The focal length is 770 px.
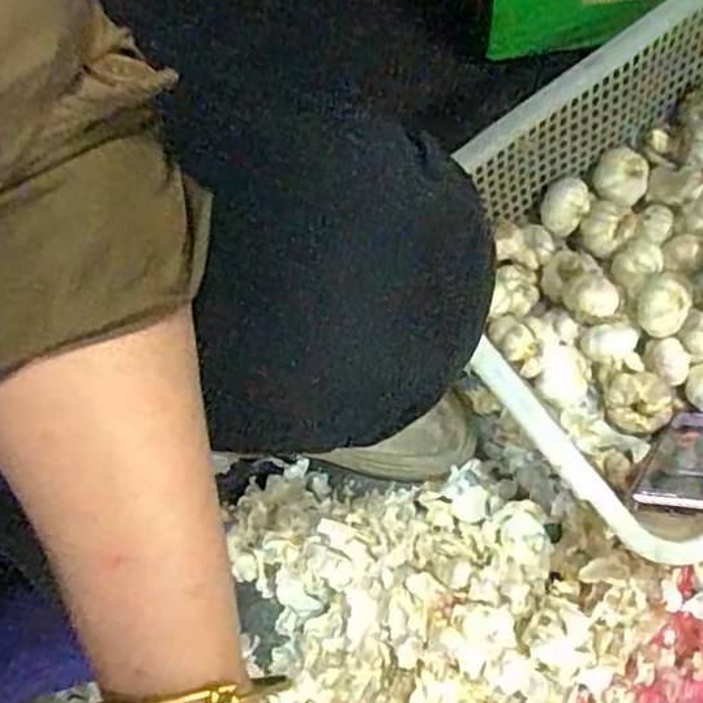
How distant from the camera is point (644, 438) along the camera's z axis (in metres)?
0.666

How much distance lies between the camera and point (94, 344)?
0.828 feet

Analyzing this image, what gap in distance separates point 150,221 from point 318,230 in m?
0.099

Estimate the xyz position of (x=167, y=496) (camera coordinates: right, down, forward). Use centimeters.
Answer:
(-6.0, 4.8, 25.6)

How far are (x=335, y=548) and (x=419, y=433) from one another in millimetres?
127

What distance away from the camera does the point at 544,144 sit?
684mm

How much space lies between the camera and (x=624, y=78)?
0.668 m

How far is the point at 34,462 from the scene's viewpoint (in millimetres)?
259

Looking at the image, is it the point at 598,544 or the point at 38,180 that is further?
the point at 598,544

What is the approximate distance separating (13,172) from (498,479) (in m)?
0.538

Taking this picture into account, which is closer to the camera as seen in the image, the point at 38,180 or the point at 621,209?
the point at 38,180

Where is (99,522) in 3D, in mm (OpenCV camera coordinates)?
(-80, 56, 252)

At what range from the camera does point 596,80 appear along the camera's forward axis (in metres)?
0.655

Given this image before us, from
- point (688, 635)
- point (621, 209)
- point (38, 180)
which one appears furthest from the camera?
point (621, 209)

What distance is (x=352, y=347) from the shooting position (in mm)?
357

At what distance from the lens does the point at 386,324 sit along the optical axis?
1.155 feet

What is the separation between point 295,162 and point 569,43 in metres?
0.531

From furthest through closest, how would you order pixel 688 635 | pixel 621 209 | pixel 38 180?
pixel 621 209 > pixel 688 635 > pixel 38 180

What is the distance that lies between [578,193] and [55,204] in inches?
22.23

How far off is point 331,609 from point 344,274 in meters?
0.421

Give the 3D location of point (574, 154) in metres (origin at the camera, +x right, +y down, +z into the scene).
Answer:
(0.208, -0.181, 0.711)

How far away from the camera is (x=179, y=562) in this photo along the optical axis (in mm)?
251

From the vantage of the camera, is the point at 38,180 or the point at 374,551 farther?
the point at 374,551
